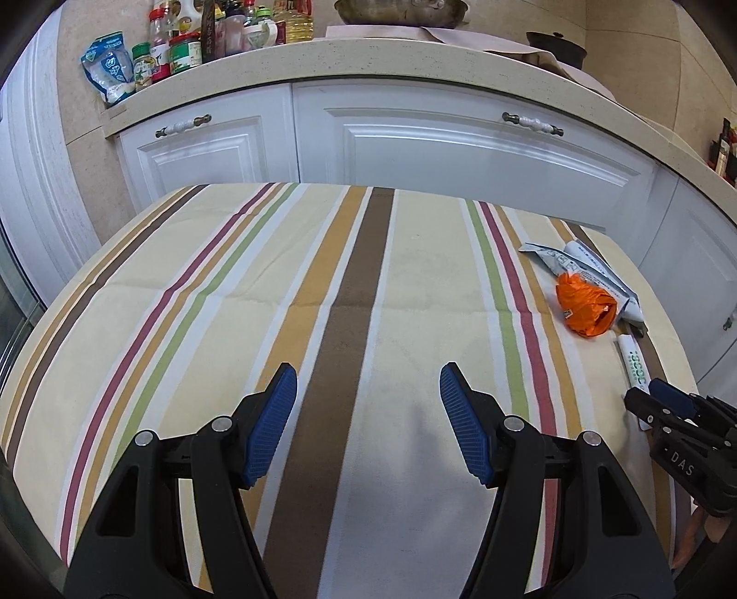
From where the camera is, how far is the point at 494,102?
335 millimetres

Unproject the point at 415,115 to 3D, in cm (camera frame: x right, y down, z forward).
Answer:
(7.1, -28.2, 37.1)

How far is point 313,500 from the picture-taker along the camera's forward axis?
0.114 meters

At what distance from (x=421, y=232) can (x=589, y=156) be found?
0.431 meters

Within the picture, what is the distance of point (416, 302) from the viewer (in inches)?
8.42

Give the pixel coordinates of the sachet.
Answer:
(634,364)

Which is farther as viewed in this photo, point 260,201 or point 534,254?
point 260,201

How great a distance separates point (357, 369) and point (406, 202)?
238 mm

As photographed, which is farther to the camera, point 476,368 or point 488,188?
point 488,188

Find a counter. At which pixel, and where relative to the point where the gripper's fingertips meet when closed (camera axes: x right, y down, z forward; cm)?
(369, 60), offset (-0.1, -36.7, 16.5)

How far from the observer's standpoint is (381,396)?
0.159 meters

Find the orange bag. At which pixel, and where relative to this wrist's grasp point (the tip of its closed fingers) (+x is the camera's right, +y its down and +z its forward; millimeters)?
(583, 309), offset (165, -26, 44)

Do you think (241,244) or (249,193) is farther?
(249,193)

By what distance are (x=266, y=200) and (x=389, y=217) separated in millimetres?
167

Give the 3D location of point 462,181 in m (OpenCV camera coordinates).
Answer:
(0.160, -0.202, 0.446)

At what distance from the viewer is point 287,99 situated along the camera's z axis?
13.50 inches

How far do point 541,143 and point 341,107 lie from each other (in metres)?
0.346

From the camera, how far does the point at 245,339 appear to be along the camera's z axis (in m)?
0.185

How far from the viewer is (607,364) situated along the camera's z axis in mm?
165

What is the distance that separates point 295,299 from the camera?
0.215m
